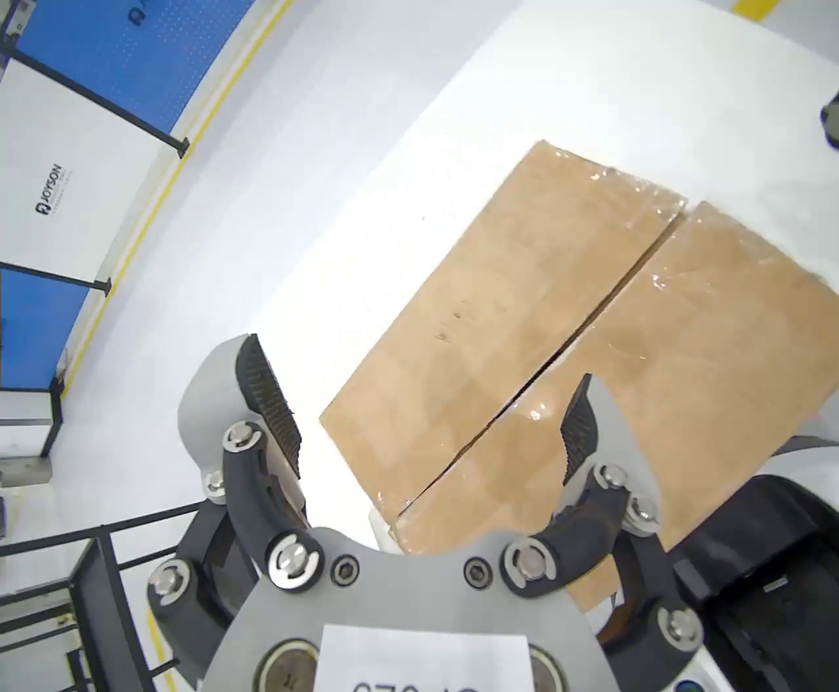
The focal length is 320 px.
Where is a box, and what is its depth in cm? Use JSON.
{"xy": [556, 316], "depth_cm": 21.8}
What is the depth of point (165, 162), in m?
2.214
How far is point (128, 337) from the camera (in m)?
2.308
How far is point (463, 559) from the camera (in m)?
0.061
